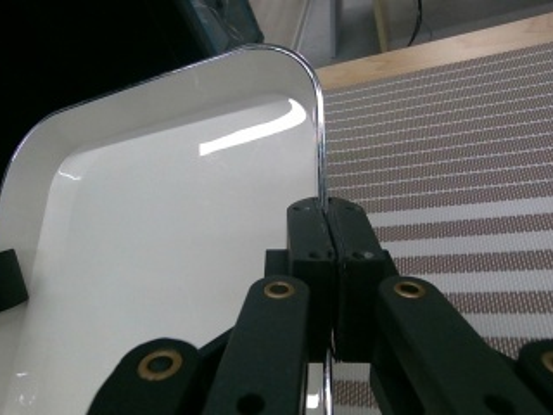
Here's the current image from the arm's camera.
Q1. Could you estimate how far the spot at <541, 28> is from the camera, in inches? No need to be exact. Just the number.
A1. 11

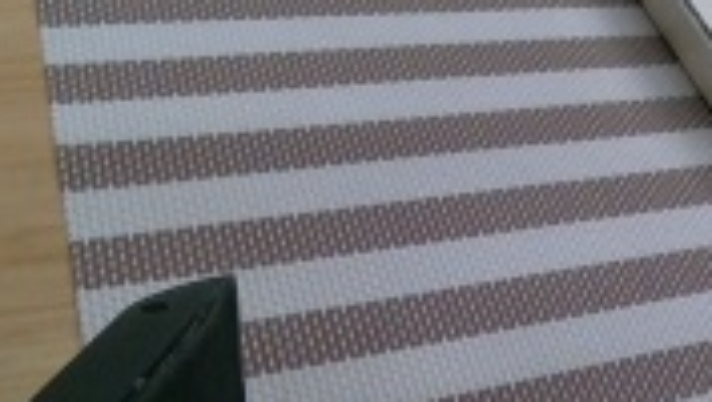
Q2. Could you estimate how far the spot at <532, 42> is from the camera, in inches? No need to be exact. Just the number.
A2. 9

